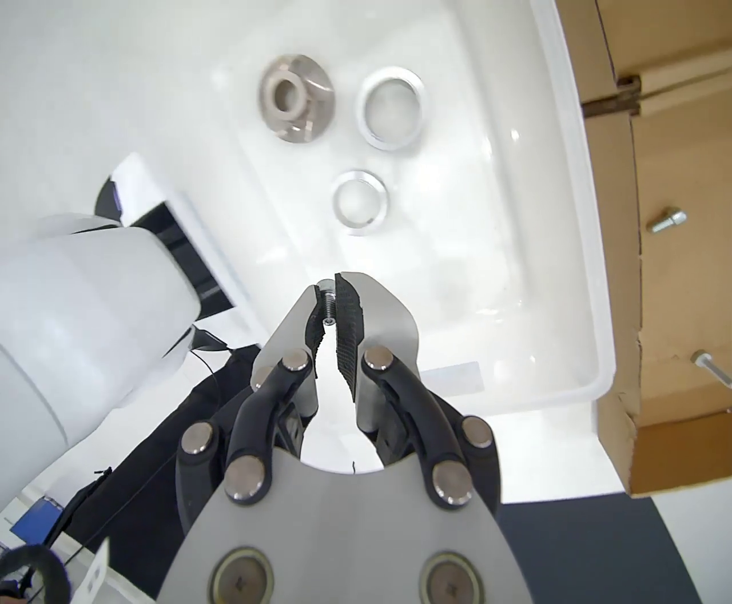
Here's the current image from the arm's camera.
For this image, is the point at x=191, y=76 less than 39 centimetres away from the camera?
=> yes
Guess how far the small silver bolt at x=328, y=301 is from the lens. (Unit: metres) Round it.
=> ~0.13 metres
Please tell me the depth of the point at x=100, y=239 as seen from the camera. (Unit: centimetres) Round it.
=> ~28 centimetres
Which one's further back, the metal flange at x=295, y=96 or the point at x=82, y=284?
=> the point at x=82, y=284
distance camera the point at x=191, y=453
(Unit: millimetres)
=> ~65 millimetres
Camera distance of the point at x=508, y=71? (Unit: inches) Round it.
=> ~6 inches
